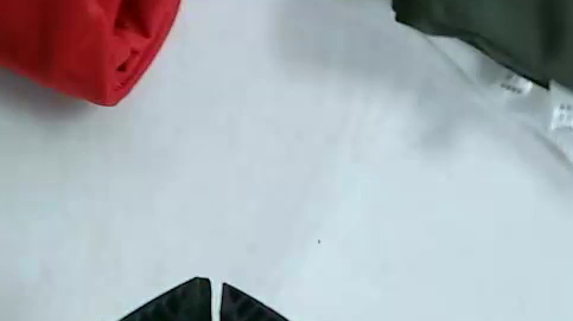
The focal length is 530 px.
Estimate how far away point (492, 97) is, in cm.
20.2
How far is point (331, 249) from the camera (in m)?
0.20
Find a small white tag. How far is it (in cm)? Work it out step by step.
Location: (510, 83)
Edges: (500, 78), (528, 92)
Span in the image = sqrt((528 - 500)^2 + (92 - 78)^2) = 31 px
Physical span: about 1.1 cm
Depth = focal length * physical span / span in the image = 530 * 1.1 / 31 = 18.8 cm
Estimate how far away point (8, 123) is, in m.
0.17
